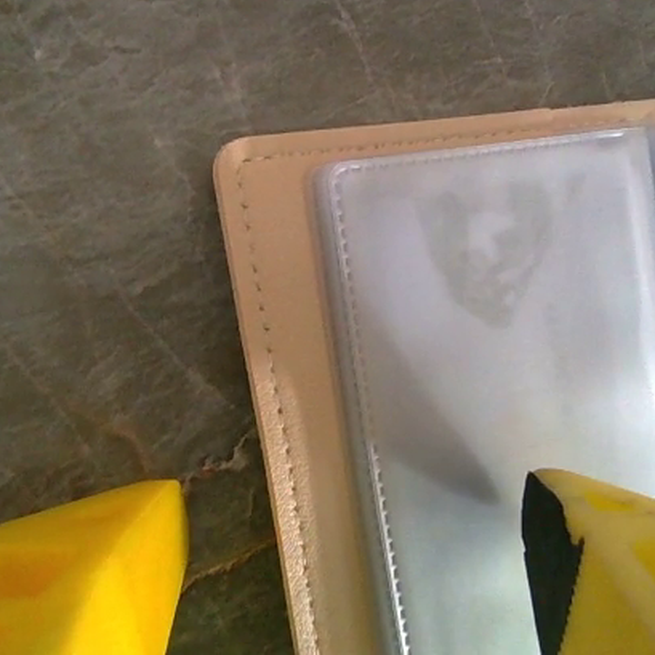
the card holder at (482, 369) side relative to gripper (left/right) - Right
wrist frame vert delta from the tool axis to the card holder at (482, 369) - Up: 1.6 cm
